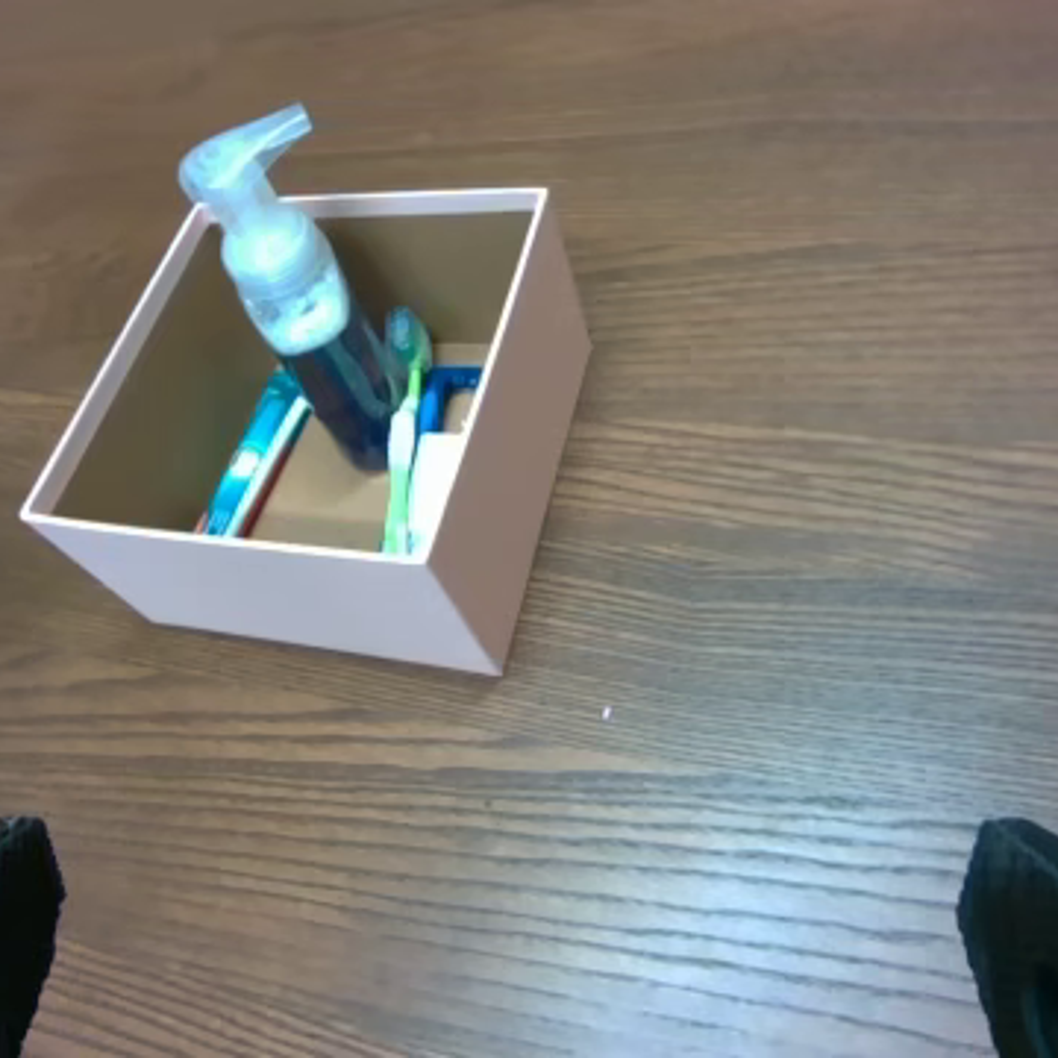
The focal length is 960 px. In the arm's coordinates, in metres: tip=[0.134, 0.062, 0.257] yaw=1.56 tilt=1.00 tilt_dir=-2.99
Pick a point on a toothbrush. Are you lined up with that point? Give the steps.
Toothbrush: at (407, 339)
Where the gripper would land if lowered vertically: (693, 1038)
Error right in the image ≈ -0.109 m
Error up in the image ≈ 0.316 m
Image right, in the arm's axes = (cos(yaw), sin(yaw)) = (cos(1.56), sin(1.56)) = (0.011, 1.000)
Image up, in the arm's axes = (-sin(yaw), cos(yaw)) = (-1.000, 0.011)
Move = error right · image right + error up · image up = -0.109 · (0.011, 1.000) + 0.316 · (-1.000, 0.011) = (-0.317, -0.106) m
New position = tip + move = (0.134, 0.062) + (-0.317, -0.106) = (-0.183, -0.044) m
Length of the move = √((-0.317)² + (-0.106)²) = 0.334 m
Lined up (within 0.02 m)? 0.334 ≥ 0.02, so no
